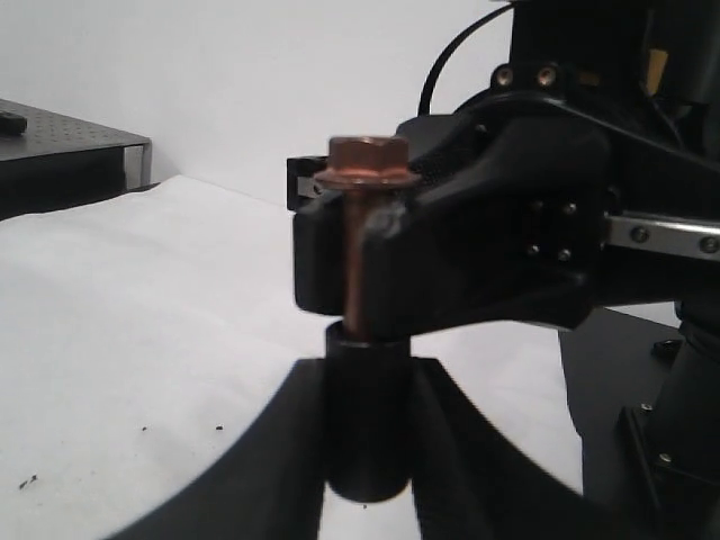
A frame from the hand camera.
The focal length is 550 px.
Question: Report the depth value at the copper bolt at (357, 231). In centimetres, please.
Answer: approximately 9.9 centimeters

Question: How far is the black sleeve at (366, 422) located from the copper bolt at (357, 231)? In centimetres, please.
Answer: approximately 3.7 centimeters

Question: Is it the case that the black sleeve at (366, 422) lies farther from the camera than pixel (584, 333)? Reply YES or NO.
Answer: NO

